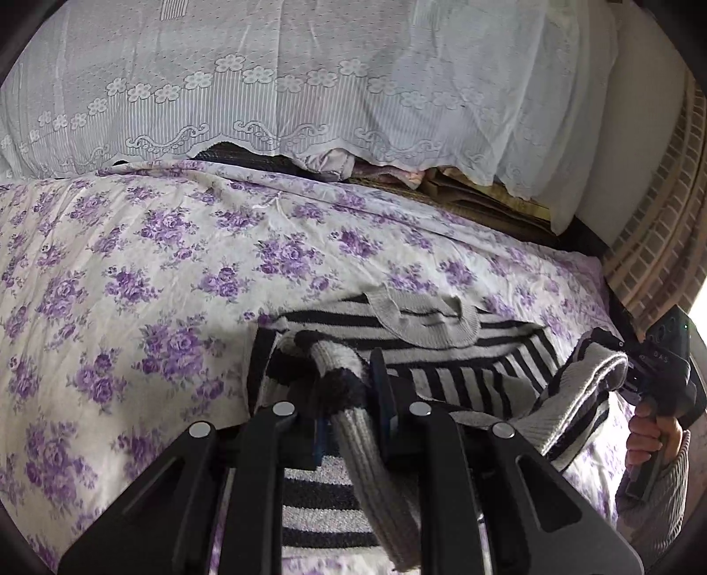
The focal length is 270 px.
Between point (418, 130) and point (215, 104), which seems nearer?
point (215, 104)

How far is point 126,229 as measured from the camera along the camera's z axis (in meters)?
0.234

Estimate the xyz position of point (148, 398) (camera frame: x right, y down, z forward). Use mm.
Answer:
(-153, 81, 152)

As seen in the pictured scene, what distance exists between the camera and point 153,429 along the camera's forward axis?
138 mm

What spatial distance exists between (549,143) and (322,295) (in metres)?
0.658

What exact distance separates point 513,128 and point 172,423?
2.283 ft

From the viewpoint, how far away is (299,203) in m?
0.359

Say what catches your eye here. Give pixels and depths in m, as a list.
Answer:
- bed [133, 266]: 0.216 m

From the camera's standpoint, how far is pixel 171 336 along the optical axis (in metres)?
0.196

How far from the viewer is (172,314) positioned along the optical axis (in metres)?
0.211

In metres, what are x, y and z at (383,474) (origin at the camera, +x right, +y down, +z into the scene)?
(0.009, 0.051, 0.063)

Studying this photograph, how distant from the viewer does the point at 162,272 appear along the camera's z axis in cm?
23.2

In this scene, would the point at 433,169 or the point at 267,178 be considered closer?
the point at 267,178

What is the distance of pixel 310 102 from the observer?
38.6cm

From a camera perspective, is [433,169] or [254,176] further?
[433,169]

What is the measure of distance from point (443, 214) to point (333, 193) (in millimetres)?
209

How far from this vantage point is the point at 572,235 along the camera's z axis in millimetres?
662

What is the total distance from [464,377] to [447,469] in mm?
210
